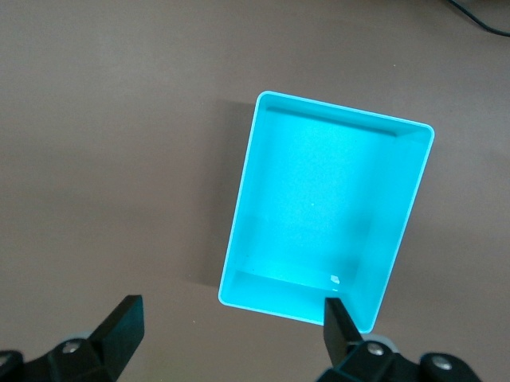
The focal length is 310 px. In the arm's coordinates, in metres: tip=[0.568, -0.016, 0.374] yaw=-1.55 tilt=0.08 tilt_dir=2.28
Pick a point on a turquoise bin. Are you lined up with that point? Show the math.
Turquoise bin: at (263, 200)
Spot straight below the gripper: (262, 190)
Error right in the picture ~ 0.002 m
Error up in the picture ~ -0.018 m
Picture right, in the arm's axes = (cos(yaw), sin(yaw)) = (cos(-1.55), sin(-1.55)) = (0.021, -1.000)
Picture up, in the arm's axes = (-sin(yaw), cos(yaw)) = (1.000, 0.021)
Move = error right * picture right + error up * picture up = 0.002 * (0.021, -1.000) + (-0.018) * (1.000, 0.021) = (-0.018, -0.002) m
Goal = tip + move = (0.568, -0.016) + (-0.018, -0.002) = (0.550, -0.018) m
Length of the move = sqrt((-0.018)**2 + (-0.002)**2) = 0.018 m
Lined up (within 0.02 m)? 0.018 < 0.02, so yes
